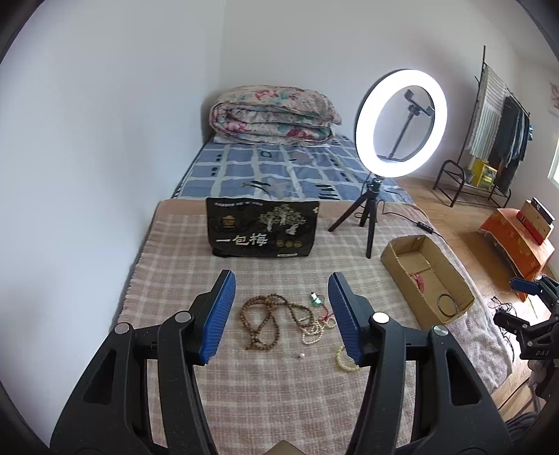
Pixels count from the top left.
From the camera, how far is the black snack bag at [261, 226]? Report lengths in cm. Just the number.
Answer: 46.1
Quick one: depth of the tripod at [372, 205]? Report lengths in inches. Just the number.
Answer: 19.7
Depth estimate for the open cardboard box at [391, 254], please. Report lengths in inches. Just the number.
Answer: 18.5
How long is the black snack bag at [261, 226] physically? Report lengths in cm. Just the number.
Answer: 23.5
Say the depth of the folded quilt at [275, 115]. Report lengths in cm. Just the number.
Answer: 108.5
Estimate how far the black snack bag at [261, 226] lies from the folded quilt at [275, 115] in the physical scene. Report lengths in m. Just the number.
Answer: 0.857
